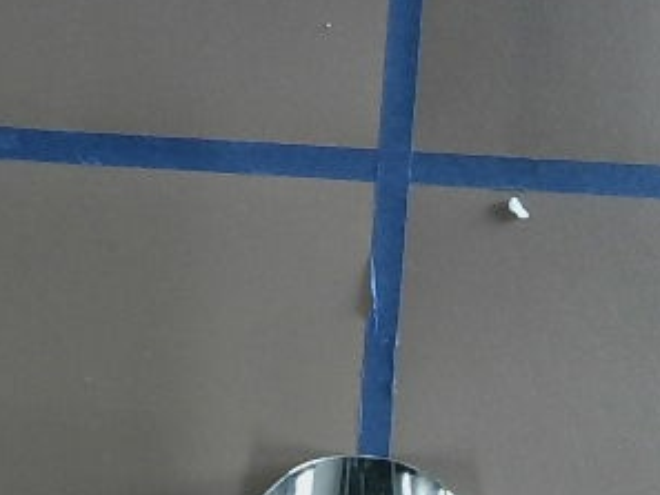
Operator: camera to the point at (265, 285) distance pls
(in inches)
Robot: That's 12.3 inches.
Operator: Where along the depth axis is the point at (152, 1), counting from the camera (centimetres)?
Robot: Maybe 31.3 centimetres.
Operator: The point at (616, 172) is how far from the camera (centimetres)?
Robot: 31.6 centimetres, roughly.
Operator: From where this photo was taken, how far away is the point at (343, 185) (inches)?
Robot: 12.3 inches from the camera.
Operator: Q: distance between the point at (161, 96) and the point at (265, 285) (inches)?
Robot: Estimated: 2.6 inches.
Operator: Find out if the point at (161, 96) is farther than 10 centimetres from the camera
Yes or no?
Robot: Yes.
